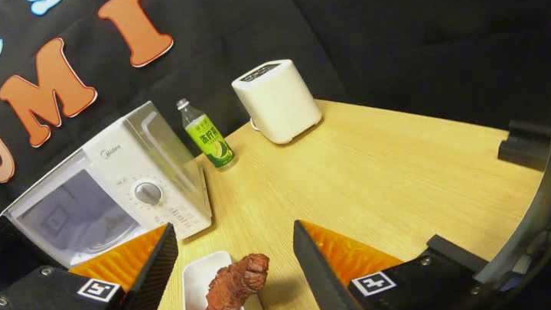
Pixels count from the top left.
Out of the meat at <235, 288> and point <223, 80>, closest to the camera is the meat at <235, 288>.
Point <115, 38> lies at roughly 60.1 centimeters from the camera.
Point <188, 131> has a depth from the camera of 52.2 centimeters.
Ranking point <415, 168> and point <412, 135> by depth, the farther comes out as point <412, 135>.
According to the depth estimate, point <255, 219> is 36.1 centimeters from the camera.
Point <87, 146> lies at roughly 26.5 centimeters from the camera.
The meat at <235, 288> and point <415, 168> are 25.7 centimeters apart.
